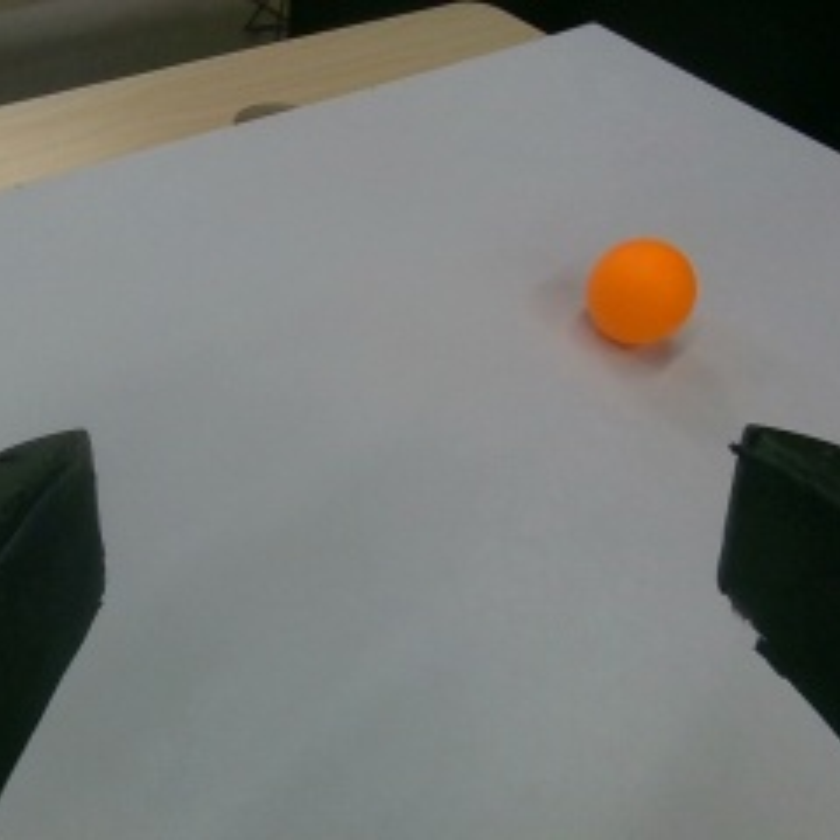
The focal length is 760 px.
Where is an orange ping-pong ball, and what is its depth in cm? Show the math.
Pixel: (642, 281)
Edge pixels: (586, 292), (694, 292)
Size in pixels = 694 − 586 = 108 px
Real size ≈ 3.8 cm
Depth = focal length × real size / size in pixels = 760 × 3.8 / 108 = 26.7 cm
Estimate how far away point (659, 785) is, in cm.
19.4
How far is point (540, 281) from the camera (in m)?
0.322
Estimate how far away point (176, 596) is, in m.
0.212
